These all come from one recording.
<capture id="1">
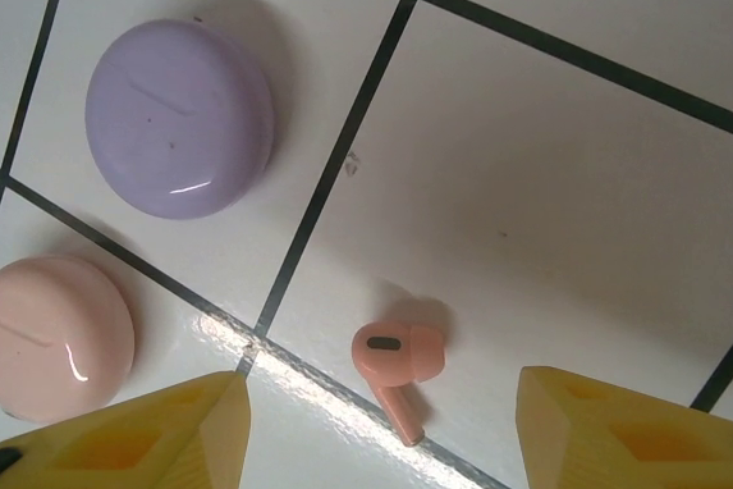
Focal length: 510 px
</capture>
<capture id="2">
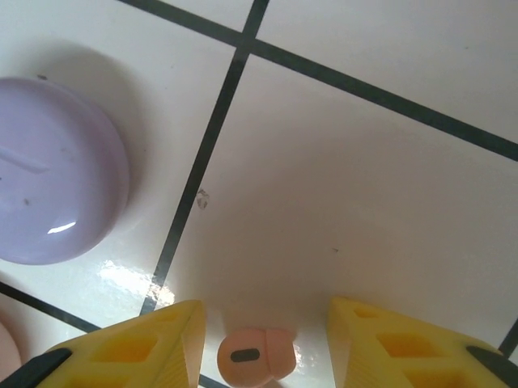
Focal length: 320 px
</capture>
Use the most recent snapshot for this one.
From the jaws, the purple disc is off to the left as seen in the photo.
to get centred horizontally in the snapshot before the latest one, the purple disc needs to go right.
